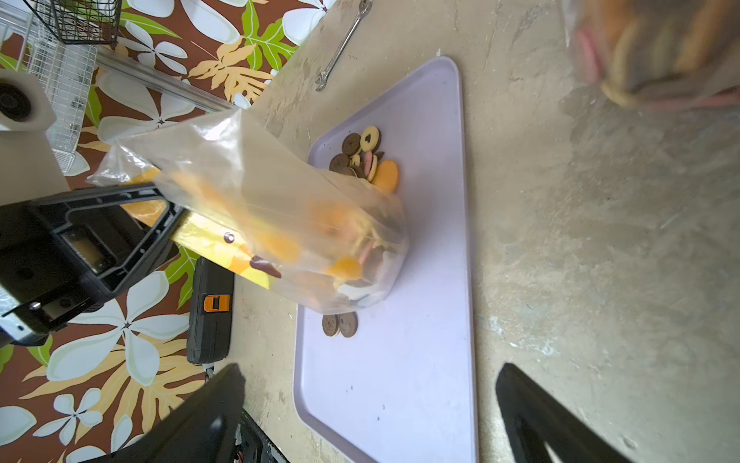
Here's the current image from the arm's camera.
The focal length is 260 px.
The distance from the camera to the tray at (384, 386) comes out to 27cm.
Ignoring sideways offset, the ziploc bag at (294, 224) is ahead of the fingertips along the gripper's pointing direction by 9cm.
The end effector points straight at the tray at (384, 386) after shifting 1cm to the right and 16cm down.
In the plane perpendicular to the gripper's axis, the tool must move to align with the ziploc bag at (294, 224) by 5cm to the left and 2cm up.
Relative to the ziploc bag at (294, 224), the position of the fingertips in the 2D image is lower.
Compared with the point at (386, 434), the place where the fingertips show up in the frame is higher.
